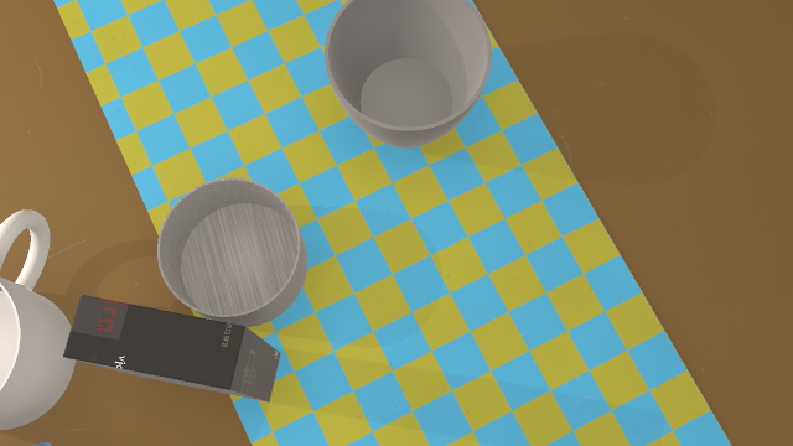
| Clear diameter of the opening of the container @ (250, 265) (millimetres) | 73 |
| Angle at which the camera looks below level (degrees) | 75 |
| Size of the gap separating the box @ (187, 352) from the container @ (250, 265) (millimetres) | 9 |
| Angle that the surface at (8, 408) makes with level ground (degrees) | 89 |
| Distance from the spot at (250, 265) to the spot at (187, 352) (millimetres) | 130 |
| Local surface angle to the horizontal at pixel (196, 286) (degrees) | 0 |
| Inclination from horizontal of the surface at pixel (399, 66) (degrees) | 1 |
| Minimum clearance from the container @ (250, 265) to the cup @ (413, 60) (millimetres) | 57 |
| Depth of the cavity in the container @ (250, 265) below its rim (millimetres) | 44 |
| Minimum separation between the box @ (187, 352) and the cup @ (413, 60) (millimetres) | 123 |
